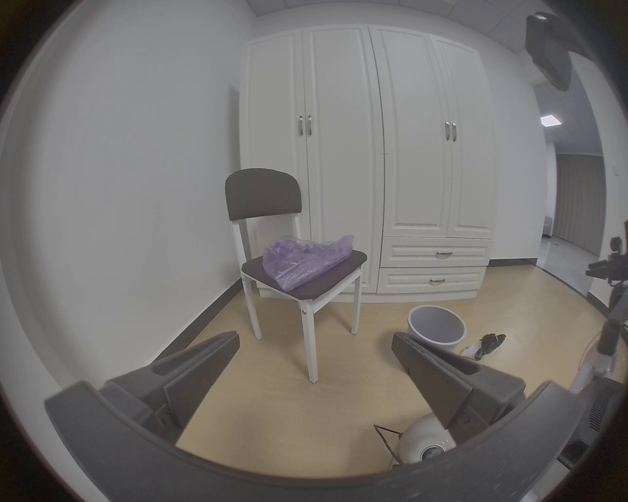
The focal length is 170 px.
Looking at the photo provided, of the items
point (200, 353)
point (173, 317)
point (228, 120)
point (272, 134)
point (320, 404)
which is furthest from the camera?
point (228, 120)

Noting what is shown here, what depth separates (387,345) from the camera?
2.332ft

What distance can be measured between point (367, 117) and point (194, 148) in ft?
3.11

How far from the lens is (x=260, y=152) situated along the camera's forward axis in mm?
837

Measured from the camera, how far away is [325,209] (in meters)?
0.89

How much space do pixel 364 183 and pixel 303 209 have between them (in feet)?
1.16

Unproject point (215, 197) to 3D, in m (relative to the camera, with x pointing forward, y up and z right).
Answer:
(0.977, 0.350, -0.643)

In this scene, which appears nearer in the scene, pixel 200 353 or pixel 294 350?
pixel 200 353

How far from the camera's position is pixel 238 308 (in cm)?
105.6

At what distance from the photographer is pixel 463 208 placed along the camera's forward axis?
2.486 ft

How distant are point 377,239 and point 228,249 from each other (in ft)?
3.29

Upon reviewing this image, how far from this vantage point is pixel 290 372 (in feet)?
2.02

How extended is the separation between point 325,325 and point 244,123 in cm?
124.3

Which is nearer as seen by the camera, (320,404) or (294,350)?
(320,404)

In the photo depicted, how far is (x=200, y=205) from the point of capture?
85.2cm

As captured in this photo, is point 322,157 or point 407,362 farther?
point 322,157

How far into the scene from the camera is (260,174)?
0.66 meters

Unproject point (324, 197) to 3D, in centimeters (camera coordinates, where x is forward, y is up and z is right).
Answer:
(87.5, 28.6, 5.7)

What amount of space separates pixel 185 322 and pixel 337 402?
2.696ft

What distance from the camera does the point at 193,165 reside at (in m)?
0.76

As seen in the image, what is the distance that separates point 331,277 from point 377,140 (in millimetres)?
735

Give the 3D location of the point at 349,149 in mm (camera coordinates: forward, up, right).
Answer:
(772, 518, 179)

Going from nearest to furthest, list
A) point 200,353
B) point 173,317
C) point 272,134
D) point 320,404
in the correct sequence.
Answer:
point 200,353 → point 320,404 → point 173,317 → point 272,134
